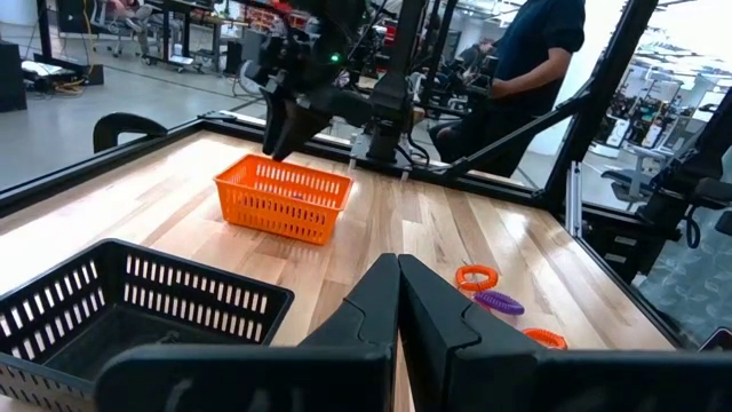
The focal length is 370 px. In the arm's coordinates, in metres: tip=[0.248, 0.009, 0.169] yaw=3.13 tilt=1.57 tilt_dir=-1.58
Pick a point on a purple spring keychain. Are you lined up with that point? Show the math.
Purple spring keychain: at (507, 304)
Going straight down, the gripper lands: below the image
Gap right in the image ~ 0.171 m
Gap up in the image ~ 0.242 m
Image right, in the arm's axes = (cos(yaw), sin(yaw)) = (cos(3.13), sin(3.13)) = (-1.000, 0.012)
Image up, in the arm's axes = (-sin(yaw), cos(yaw)) = (-0.012, -1.000)
Move = gap right * image right + gap up * image up = 0.171 * (-1.000, 0.012) + 0.242 * (-0.012, -1.000) = (-0.174, -0.240) m
Target = tip + move = (0.248, 0.009) + (-0.174, -0.240) = (0.074, -0.231) m
Distance to move = sqrt((-0.174)**2 + (-0.240)**2) = 0.296 m
Lined up (within 0.02 m)? 0.296 >= 0.02, so no
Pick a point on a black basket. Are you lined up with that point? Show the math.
Black basket: at (126, 296)
Going straight down, the gripper lands: below the image
Gap right in the image ~ -0.177 m
Gap up in the image ~ 0.154 m
Image right, in the arm's axes = (cos(yaw), sin(yaw)) = (cos(3.13), sin(3.13)) = (-1.000, 0.012)
Image up, in the arm's axes = (-sin(yaw), cos(yaw)) = (-0.012, -1.000)
Move = gap right * image right + gap up * image up = -0.177 * (-1.000, 0.012) + 0.154 * (-0.012, -1.000) = (0.175, -0.156) m
Target = tip + move = (0.248, 0.009) + (0.175, -0.156) = (0.423, -0.147) m
Distance to move = sqrt(0.175**2 + (-0.156)**2) = 0.234 m
Lined up (within 0.02 m)? 0.234 >= 0.02, so no
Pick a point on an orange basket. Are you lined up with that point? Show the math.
Orange basket: at (283, 199)
Going straight down, the gripper lands: below the image
Gap right in the image ~ -0.090 m
Gap up in the image ~ 0.300 m
Image right, in the arm's axes = (cos(yaw), sin(yaw)) = (cos(3.13), sin(3.13)) = (-1.000, 0.012)
Image up, in the arm's axes = (-sin(yaw), cos(yaw)) = (-0.012, -1.000)
Move = gap right * image right + gap up * image up = -0.090 * (-1.000, 0.012) + 0.300 * (-0.012, -1.000) = (0.086, -0.301) m
Target = tip + move = (0.248, 0.009) + (0.086, -0.301) = (0.334, -0.292) m
Distance to move = sqrt(0.086**2 + (-0.301)**2) = 0.313 m
Lined up (within 0.02 m)? 0.313 >= 0.02, so no
